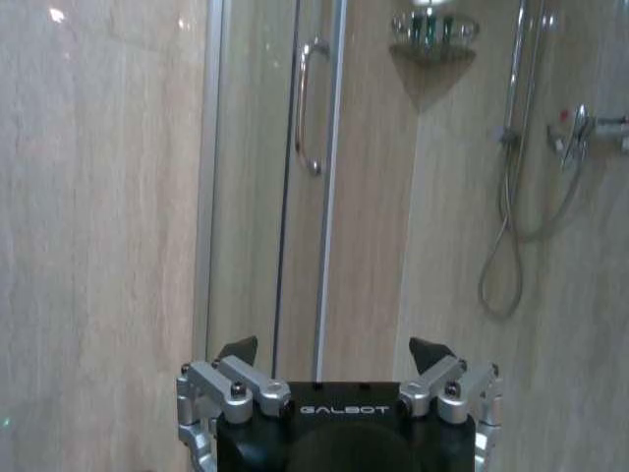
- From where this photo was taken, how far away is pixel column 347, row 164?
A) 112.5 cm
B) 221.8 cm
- A
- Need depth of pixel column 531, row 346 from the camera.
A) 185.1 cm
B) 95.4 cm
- B
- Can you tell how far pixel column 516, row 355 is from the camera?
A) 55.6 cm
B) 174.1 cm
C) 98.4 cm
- C
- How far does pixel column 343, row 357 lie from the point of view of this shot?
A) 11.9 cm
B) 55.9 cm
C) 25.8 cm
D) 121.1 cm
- D
